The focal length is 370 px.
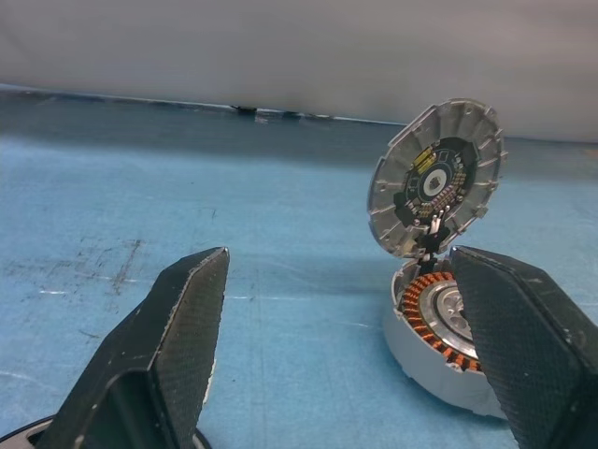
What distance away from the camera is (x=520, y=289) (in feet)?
0.245

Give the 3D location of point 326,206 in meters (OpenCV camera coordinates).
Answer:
(0.023, -0.019, 0.343)

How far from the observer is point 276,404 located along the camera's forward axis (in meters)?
0.163

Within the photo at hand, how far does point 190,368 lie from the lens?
7.6 cm

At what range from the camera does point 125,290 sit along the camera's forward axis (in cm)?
21.5

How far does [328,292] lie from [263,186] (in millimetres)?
162

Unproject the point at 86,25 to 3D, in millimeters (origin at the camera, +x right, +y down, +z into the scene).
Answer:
(-278, -259, 468)

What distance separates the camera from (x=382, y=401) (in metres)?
0.171

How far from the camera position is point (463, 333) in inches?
7.35

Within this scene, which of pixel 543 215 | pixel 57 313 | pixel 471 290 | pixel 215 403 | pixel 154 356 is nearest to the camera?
pixel 154 356

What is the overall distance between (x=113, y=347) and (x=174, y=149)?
1.290 feet

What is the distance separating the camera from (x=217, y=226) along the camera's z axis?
0.949ft

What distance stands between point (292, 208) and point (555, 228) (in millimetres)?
262

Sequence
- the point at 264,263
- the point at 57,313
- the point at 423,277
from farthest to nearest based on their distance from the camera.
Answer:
the point at 264,263, the point at 423,277, the point at 57,313

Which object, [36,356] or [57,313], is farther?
[57,313]

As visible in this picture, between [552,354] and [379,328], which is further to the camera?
[379,328]

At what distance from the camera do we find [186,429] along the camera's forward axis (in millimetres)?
73

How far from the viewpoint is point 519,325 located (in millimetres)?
74

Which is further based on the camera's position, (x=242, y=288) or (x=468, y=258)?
(x=242, y=288)

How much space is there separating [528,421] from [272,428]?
4.29 inches

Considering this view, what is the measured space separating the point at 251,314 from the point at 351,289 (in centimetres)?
6.9

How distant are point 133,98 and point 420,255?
0.489 m

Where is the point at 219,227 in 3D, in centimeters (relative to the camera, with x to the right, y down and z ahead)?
(-6.4, 0.1, 28.8)
